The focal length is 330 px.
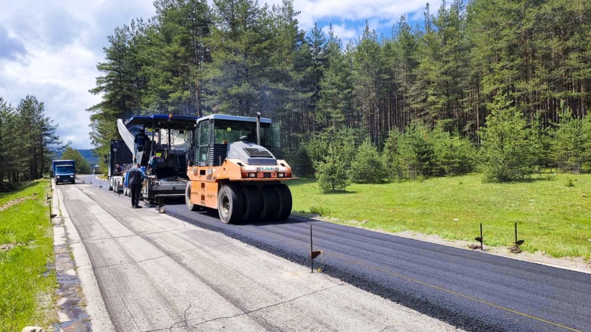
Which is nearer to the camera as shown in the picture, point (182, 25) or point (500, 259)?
point (500, 259)

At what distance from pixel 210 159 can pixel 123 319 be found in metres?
6.52

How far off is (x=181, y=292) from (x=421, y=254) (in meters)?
3.86

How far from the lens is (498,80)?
1201 inches

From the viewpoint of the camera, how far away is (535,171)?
72.6 ft

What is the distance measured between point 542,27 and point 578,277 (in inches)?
1271

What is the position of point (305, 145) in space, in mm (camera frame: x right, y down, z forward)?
(977, -2122, 34000)

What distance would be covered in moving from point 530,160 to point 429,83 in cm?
2214

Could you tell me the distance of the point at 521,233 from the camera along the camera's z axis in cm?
912

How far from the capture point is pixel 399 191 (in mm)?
20312

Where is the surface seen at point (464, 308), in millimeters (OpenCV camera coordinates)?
(1773, 1490, 3475)

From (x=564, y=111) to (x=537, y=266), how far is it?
1149 inches

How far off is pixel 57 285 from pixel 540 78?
3480cm

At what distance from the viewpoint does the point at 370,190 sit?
2119 cm

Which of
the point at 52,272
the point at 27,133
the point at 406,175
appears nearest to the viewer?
the point at 52,272

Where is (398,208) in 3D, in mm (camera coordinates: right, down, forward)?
(4403, 1831, 14109)

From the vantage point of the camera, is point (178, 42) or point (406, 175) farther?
point (178, 42)

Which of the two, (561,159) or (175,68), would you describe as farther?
(175,68)

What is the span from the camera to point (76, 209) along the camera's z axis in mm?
12555

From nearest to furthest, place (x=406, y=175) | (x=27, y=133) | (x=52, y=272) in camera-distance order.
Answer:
(x=52, y=272) < (x=406, y=175) < (x=27, y=133)

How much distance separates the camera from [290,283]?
14.9 ft

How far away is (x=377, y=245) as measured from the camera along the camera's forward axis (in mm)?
6277

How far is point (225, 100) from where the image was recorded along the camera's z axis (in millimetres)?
27219
